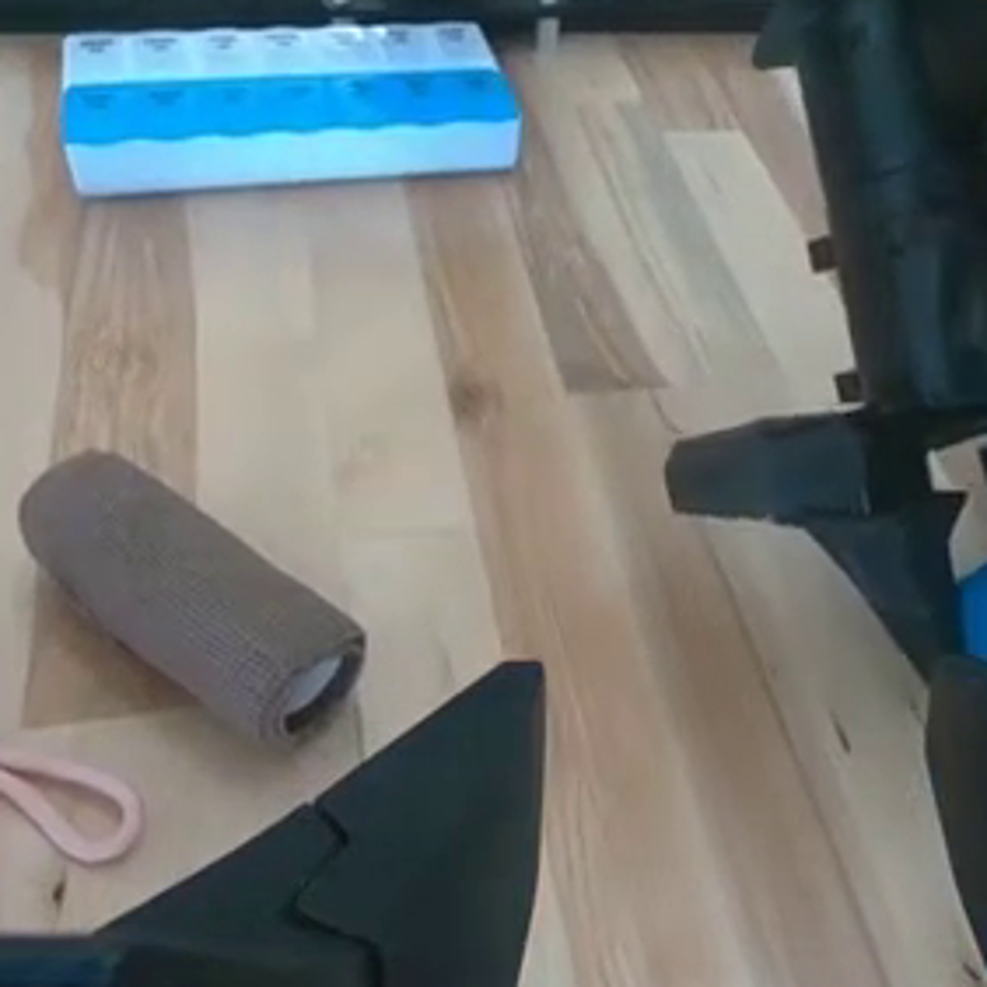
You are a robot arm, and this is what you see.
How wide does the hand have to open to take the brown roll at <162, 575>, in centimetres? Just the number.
4.0
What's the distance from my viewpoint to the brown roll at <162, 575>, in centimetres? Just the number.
30.8
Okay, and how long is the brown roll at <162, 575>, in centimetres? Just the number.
10.6
